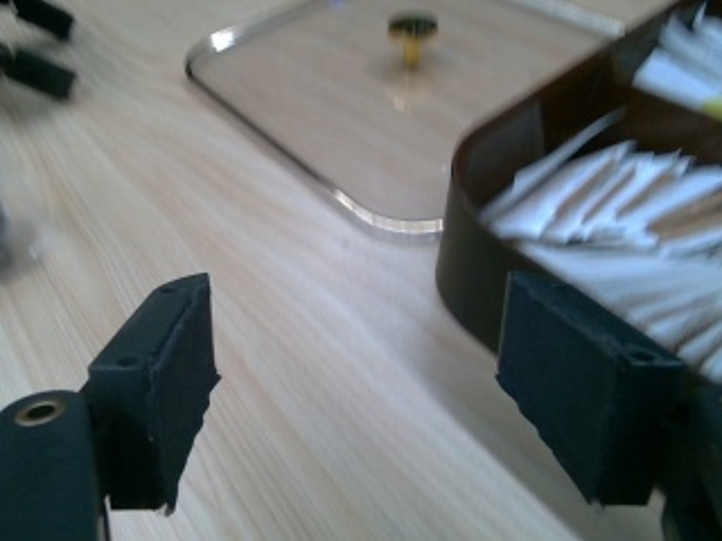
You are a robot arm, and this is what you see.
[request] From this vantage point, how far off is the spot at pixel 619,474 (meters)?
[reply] About 0.075 meters.
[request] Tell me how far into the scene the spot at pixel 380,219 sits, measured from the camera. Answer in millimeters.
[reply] About 249 millimeters.
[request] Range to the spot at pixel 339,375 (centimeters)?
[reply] About 19.9 centimeters.
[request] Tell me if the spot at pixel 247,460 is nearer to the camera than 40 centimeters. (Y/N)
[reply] Y.
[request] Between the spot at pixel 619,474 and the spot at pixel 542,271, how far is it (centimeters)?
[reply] About 8.6 centimeters.
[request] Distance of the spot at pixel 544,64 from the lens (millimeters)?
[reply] About 339 millimeters.
